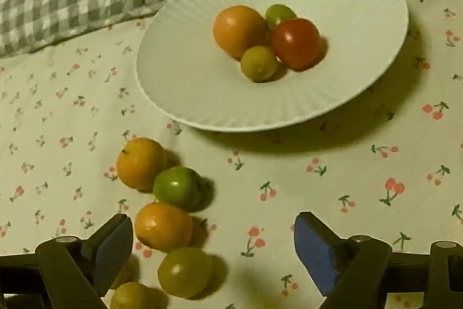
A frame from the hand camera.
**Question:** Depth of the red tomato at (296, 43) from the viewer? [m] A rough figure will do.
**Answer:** 0.27 metres.

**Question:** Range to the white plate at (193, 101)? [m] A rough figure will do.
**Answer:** 0.27 metres.

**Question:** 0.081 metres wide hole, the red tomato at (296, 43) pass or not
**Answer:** Yep.

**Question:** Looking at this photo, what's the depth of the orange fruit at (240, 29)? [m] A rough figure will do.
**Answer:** 0.29 metres.

